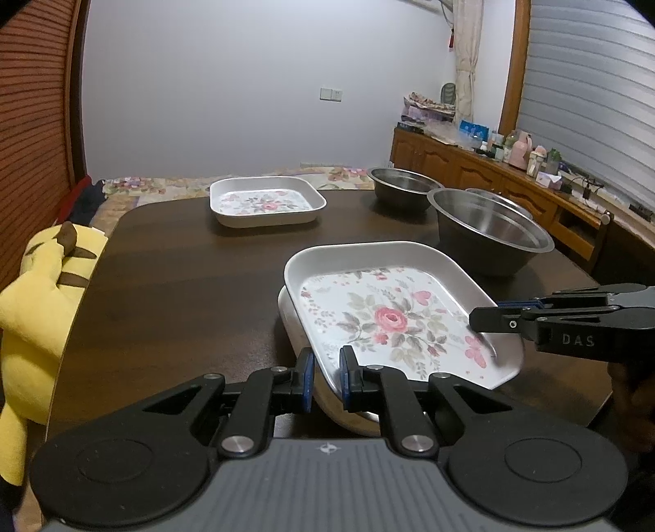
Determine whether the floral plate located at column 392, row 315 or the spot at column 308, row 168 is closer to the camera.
The floral plate located at column 392, row 315
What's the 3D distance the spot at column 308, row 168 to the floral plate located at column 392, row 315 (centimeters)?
About 148.3 centimeters
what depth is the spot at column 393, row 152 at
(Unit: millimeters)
About 2351 millimeters
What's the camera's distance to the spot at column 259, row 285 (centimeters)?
About 26.7 centimeters
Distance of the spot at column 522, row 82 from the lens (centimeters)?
About 146.9 centimeters
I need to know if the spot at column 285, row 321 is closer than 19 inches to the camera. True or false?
True
